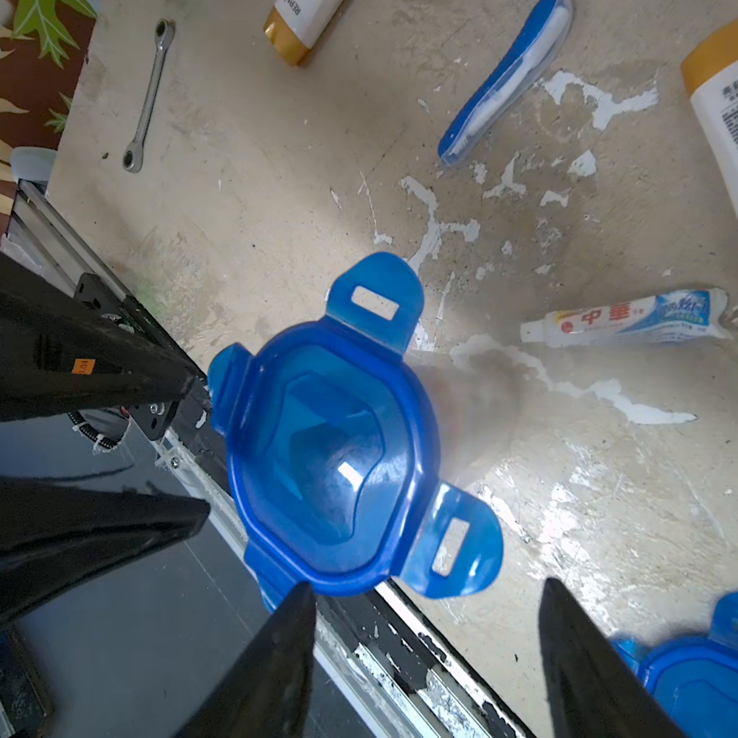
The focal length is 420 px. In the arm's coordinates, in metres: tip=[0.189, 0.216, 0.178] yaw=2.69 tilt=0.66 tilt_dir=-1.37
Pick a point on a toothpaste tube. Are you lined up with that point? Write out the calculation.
Toothpaste tube: at (679, 316)
Going straight down, the gripper lands at: (469, 557)
Gap right in the picture: about 0.067 m
Gap up in the picture: about 0.081 m
Picture right, in the arm's axes = (cos(yaw), sin(yaw)) = (cos(2.69), sin(2.69)) = (-0.900, 0.436)
Picture up, in the arm's axes = (-sin(yaw), cos(yaw)) = (-0.436, -0.900)
Move = gap right * picture right + gap up * picture up = 0.067 * (-0.900, 0.436) + 0.081 * (-0.436, -0.900) = (-0.096, -0.044) m
Target = tip + move = (0.189, 0.216) + (-0.096, -0.044) = (0.093, 0.172) m
Distance to move = sqrt((-0.096)^2 + (-0.044)^2) = 0.106 m
Lined up (within 0.02 m)? 0.106 >= 0.02, so no
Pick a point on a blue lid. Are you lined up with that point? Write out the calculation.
Blue lid: at (322, 419)
Going straight down, the gripper lands at: (469, 557)
Gap right in the picture: about -0.049 m
Gap up in the picture: about 0.036 m
Picture right, in the arm's axes = (cos(yaw), sin(yaw)) = (cos(2.69), sin(2.69)) = (-0.900, 0.436)
Picture up, in the arm's axes = (-sin(yaw), cos(yaw)) = (-0.436, -0.900)
Move = gap right * picture right + gap up * picture up = -0.049 * (-0.900, 0.436) + 0.036 * (-0.436, -0.900) = (0.028, -0.054) m
Target = tip + move = (0.189, 0.216) + (0.028, -0.054) = (0.217, 0.162) m
Distance to move = sqrt(0.028^2 + (-0.054)^2) = 0.061 m
Lined up (within 0.02 m)? 0.061 >= 0.02, so no
